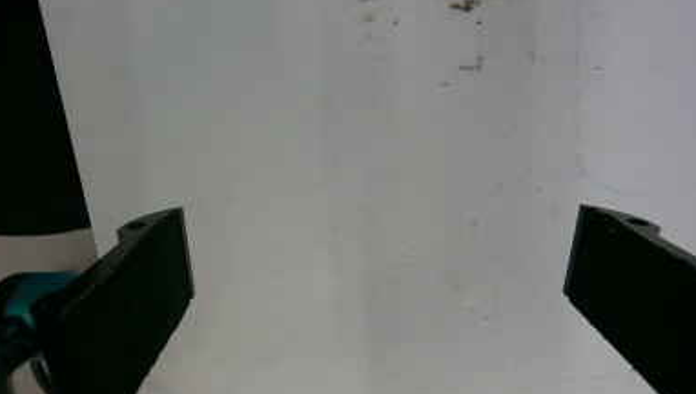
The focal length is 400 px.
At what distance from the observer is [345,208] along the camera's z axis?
242mm

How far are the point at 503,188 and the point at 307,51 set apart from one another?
0.14 metres

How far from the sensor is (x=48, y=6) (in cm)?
21.6

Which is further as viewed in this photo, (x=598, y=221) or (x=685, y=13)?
(x=685, y=13)

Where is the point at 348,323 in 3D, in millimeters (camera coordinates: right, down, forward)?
(0, 82, 257)

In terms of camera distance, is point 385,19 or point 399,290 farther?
point 399,290

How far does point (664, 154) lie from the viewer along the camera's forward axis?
0.792 ft

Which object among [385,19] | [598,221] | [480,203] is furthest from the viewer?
[480,203]

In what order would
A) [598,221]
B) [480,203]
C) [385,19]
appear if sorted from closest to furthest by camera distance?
[598,221], [385,19], [480,203]

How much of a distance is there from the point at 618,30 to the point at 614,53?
0.01m

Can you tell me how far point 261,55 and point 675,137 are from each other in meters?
0.25

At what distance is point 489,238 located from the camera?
248mm

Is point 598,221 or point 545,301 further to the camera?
point 545,301

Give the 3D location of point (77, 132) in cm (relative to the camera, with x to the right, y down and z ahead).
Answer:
(-16.1, -3.9, 22.9)

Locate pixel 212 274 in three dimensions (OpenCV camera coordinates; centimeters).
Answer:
(-8.6, 4.9, 24.8)

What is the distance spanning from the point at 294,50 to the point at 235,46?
1.31 inches

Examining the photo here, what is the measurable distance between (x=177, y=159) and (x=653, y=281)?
0.23 metres

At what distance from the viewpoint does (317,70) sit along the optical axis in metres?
0.23

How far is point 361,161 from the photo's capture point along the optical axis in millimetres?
237

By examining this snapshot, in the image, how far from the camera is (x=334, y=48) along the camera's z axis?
0.735 ft

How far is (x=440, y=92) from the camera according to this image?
230 mm

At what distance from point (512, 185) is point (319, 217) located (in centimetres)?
11.8

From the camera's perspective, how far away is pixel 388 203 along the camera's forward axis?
242 millimetres
